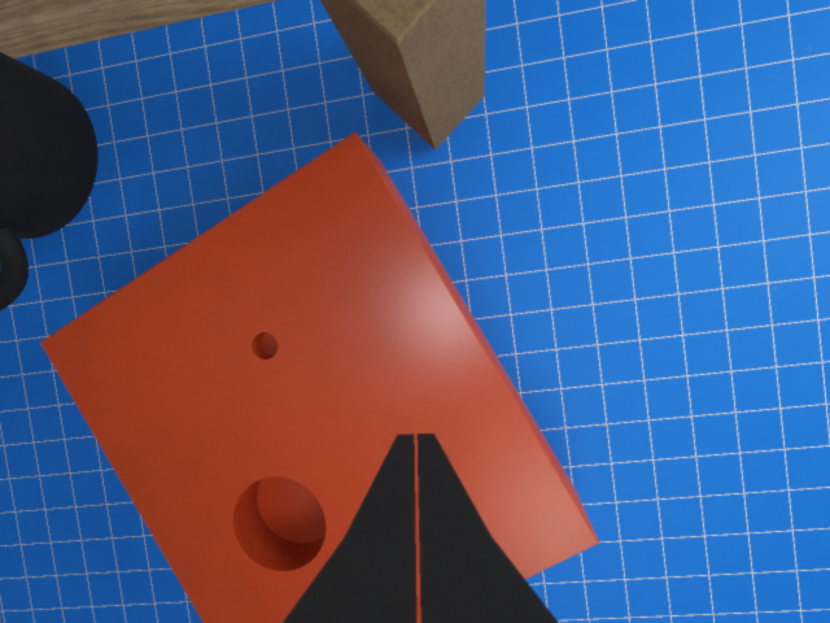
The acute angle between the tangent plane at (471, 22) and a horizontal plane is 90°.
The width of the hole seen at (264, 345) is 1.0 cm.
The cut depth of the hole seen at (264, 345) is 0.8 cm.
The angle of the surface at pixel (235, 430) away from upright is 90°.
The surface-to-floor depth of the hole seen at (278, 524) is 2.2 cm.
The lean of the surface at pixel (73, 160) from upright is 1°.
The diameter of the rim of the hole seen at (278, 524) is 3.8 cm.
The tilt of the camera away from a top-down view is 8°.
